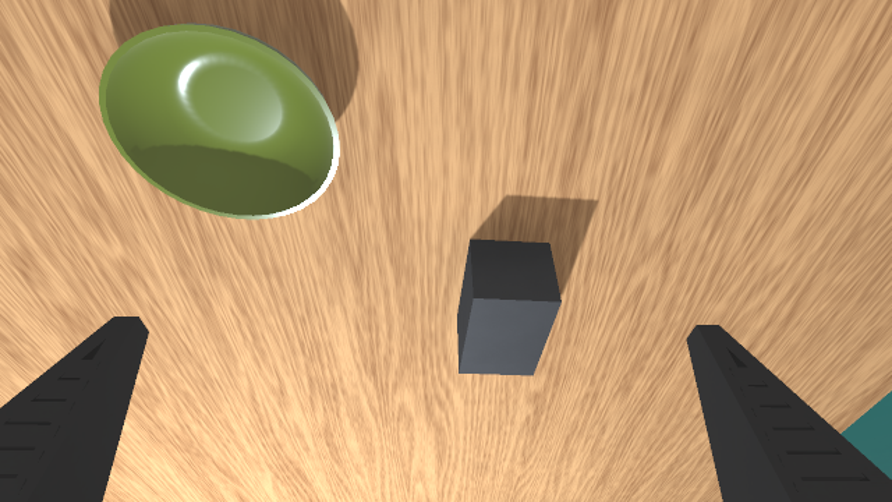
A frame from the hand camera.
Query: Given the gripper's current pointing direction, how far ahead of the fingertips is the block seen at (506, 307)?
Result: 0.143 m
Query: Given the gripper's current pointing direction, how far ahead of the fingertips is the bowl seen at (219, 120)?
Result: 0.195 m
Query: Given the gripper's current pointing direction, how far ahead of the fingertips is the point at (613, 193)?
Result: 0.197 m
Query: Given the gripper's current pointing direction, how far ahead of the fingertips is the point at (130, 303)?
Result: 0.191 m
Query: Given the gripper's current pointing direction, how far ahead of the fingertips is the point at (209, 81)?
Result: 0.196 m
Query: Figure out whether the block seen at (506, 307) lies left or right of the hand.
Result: right
